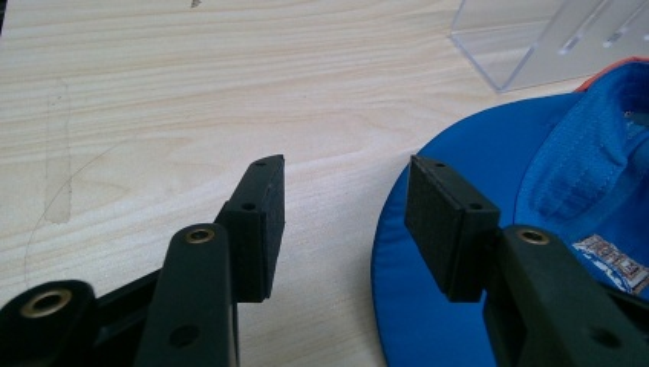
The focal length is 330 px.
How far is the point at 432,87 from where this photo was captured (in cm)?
21.2

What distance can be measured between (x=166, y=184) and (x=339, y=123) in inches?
3.69

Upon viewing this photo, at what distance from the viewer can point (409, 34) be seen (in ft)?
0.791

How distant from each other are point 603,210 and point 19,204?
267 mm

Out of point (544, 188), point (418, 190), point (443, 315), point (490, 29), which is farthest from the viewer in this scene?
point (490, 29)

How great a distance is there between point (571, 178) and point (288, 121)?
13.7 cm

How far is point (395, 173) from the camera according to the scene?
6.76 inches

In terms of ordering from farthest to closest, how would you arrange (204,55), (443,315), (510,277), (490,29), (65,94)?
(490,29) → (204,55) → (65,94) → (443,315) → (510,277)

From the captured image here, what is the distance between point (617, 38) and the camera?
8.12 inches

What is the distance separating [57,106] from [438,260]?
0.635 ft

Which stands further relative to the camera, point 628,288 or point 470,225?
point 628,288

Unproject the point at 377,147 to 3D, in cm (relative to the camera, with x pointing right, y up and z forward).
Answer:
(2.8, 2.0, 18.0)

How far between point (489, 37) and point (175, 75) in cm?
21.9

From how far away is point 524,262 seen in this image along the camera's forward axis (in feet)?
0.209

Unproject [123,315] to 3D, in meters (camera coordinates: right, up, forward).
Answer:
(-0.039, -0.026, 0.064)

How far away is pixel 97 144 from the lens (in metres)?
0.158

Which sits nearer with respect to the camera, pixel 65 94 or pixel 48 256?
pixel 48 256

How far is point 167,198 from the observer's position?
0.486ft

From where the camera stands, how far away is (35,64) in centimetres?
18.0

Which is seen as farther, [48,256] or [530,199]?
[530,199]

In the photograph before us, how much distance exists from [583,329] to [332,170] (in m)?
0.126

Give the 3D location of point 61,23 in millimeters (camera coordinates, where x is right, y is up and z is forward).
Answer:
(-160, 97, 200)

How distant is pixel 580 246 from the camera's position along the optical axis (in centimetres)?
15.3
